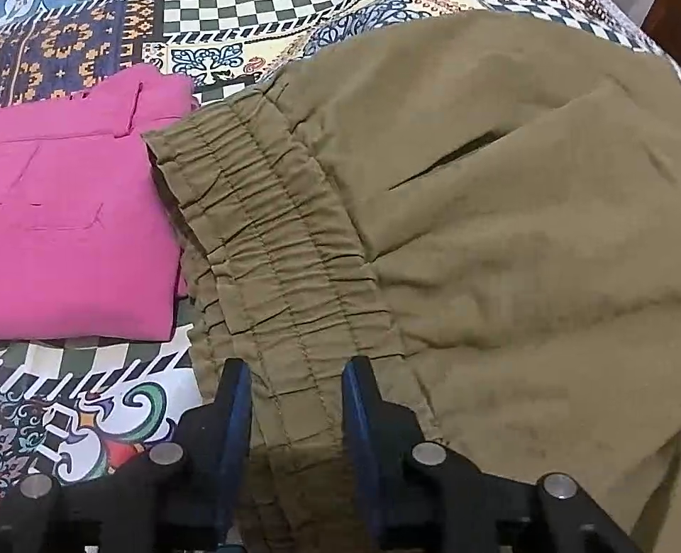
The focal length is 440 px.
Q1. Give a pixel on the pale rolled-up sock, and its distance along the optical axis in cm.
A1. I can't spot any pale rolled-up sock.

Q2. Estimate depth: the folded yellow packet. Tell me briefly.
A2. There isn't a folded yellow packet in this view.

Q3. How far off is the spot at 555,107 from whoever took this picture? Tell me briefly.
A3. The spot at 555,107 has a depth from the camera of 15.0cm.

